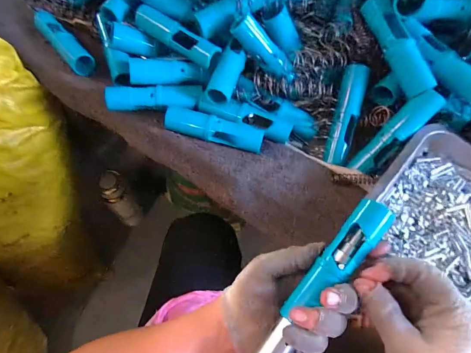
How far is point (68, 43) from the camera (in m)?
0.416
